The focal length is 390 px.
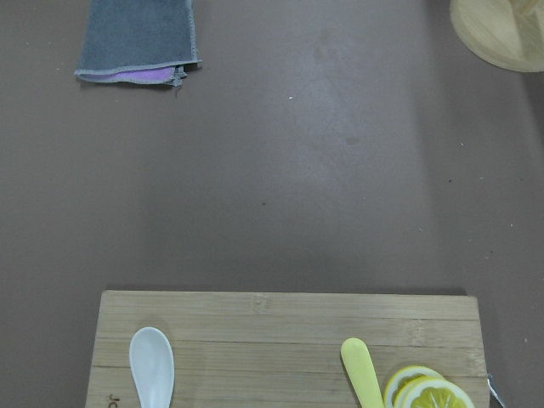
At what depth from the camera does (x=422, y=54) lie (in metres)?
0.435

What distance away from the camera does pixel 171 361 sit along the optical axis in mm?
317

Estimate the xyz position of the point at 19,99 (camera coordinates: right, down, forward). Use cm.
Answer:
(-28.2, -11.5, 43.6)

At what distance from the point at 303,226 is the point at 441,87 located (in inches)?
8.44

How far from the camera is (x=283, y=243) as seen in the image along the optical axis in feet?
1.233

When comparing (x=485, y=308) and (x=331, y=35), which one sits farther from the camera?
(x=331, y=35)

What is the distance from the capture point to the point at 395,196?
15.19 inches

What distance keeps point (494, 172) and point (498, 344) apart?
162 millimetres

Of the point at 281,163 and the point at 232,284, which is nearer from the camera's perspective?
the point at 232,284

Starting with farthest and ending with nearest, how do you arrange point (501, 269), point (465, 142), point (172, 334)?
point (465, 142) > point (501, 269) > point (172, 334)

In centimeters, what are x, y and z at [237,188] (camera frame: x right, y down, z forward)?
(-3.6, -1.5, 39.5)

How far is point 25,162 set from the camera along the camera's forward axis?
41.2 centimetres

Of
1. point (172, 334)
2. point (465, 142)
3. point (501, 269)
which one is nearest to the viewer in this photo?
point (172, 334)

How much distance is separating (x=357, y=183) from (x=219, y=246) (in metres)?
0.150

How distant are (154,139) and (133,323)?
0.611 feet

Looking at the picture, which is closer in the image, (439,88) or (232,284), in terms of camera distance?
(232,284)

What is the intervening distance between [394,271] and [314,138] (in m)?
0.154

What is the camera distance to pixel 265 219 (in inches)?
15.11

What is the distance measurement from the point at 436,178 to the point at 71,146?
0.377 m

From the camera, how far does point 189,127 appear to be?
16.46 inches

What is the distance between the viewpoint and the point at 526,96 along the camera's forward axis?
0.414 metres

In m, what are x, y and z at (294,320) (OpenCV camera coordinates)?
(0.018, 0.102, 0.338)

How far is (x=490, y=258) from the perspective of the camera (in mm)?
363
